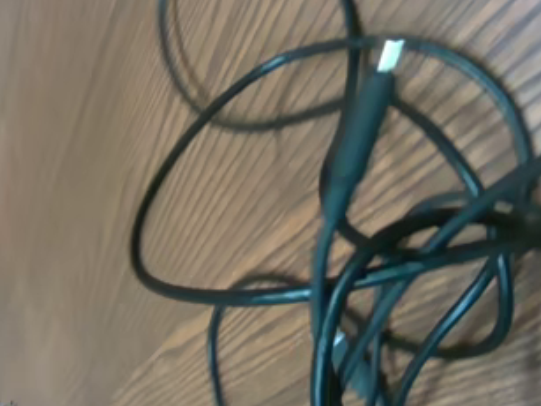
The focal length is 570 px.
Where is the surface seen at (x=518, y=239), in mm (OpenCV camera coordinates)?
(71, 10, 162)

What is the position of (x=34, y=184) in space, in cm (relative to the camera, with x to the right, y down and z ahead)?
(-25.2, -1.9, 61.8)

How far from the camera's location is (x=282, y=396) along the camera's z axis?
1.018 ft

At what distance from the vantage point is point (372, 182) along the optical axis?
24.1cm

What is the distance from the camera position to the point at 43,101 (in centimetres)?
55.9

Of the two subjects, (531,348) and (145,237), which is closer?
(531,348)

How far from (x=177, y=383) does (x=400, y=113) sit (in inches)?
10.87

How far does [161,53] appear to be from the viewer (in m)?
0.367

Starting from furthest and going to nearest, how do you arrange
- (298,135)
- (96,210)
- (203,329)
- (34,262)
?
(34,262)
(96,210)
(203,329)
(298,135)

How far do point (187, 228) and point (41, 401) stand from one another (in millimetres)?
492

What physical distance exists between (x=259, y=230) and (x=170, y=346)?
0.152 m

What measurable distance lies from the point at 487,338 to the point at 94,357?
435mm

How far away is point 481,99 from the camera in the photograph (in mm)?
197

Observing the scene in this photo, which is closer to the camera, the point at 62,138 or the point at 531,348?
the point at 531,348

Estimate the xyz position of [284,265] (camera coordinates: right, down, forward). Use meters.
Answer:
(0.007, 0.032, 0.294)

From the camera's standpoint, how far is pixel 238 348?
34.0 centimetres

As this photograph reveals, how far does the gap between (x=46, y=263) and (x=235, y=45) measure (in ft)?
1.368

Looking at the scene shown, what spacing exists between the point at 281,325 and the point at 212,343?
0.075 meters

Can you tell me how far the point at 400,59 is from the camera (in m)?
0.221

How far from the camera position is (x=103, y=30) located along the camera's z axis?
0.429 meters

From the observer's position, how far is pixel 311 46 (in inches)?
10.05

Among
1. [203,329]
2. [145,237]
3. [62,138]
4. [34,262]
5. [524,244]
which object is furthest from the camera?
[34,262]

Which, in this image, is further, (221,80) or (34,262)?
(34,262)
